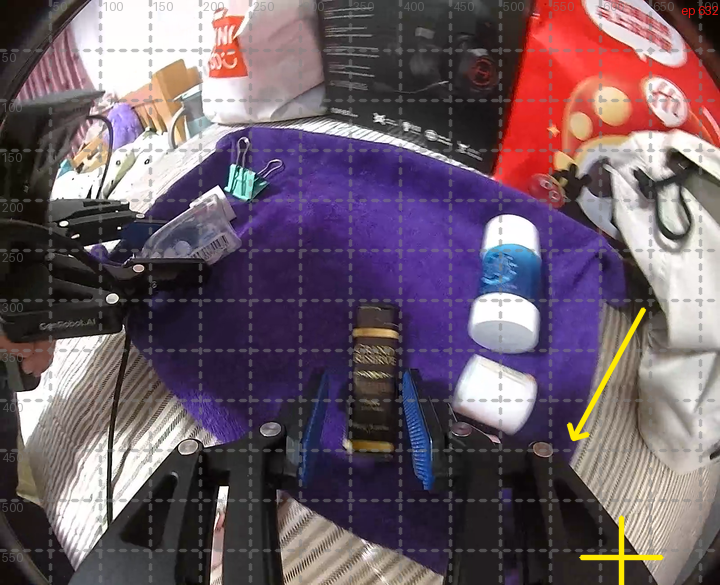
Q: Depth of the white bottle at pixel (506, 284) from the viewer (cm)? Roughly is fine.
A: 12 centimetres
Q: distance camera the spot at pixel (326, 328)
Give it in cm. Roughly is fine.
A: 15 centimetres
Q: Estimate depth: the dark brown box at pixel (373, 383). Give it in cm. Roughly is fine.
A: 13 centimetres
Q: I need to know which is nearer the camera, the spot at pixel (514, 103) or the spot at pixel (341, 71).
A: The spot at pixel (514, 103)
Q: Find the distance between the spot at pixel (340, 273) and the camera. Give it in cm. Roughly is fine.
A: 17 centimetres
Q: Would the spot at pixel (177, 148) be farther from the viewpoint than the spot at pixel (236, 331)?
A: Yes
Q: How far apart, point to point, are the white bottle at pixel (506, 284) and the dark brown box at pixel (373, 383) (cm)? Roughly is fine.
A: 8 centimetres
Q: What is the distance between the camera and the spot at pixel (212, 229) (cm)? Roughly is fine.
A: 15 centimetres
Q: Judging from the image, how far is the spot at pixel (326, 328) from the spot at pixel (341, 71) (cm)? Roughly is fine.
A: 28 centimetres
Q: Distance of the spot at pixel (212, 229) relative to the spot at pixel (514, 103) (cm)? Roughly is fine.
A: 24 centimetres
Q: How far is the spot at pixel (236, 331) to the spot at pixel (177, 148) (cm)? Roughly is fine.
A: 39 centimetres
